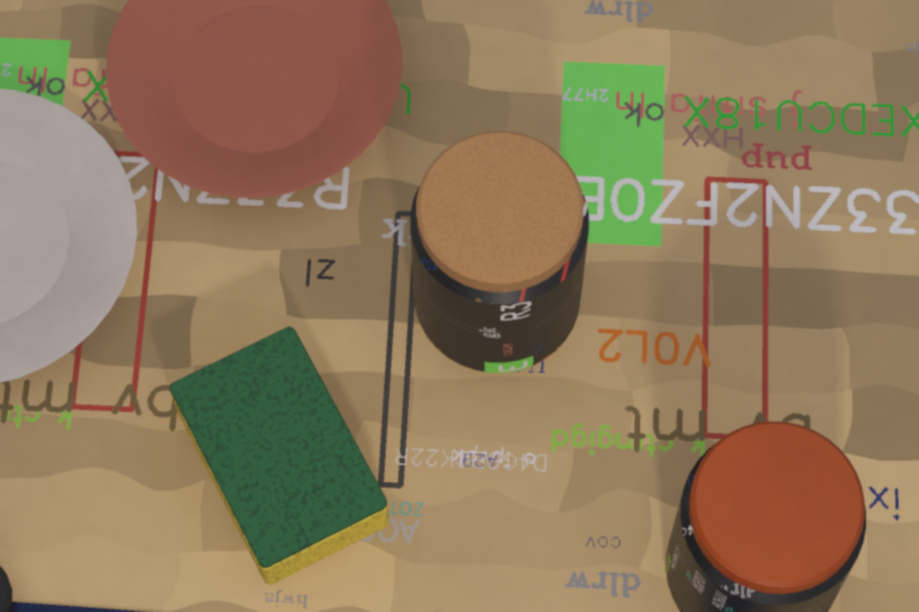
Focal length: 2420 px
From where this photo was taken, how far away is the jar @ column 498, row 251 (m)? Roughly is fine. Return JSON.
Answer:
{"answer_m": 1.2}
Quick sanity check: the plate @ column 253, row 88 more than 3 metres out from the camera? Return JSON.
Answer:
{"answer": false}
which is nearer, pixel column 267, row 25 or pixel column 709, row 513
Return JSON.
Answer:
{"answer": "pixel column 709, row 513"}
How far does the camera sit from the sponge @ column 280, row 455 (m)? Roughly is fine. Return JSON.
Answer:
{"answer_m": 1.2}
Give me the depth of pixel column 35, row 200. Give it in m. Roughly is fine. Return JSON.
Answer:
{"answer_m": 1.3}
How far from the plate @ column 253, row 88 is the sponge @ column 280, row 455 (m)? Roughly is fine. Return JSON.
Answer:
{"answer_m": 0.2}
Judging from the image, how far is pixel column 35, row 200 from the jar @ column 498, row 251 (m)? Roughly is fine. Return JSON.
Answer:
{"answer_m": 0.3}
What is the distance between the camera and pixel column 239, row 327 (m)? Roughly is fine. Return JSON.
Answer:
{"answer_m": 1.3}
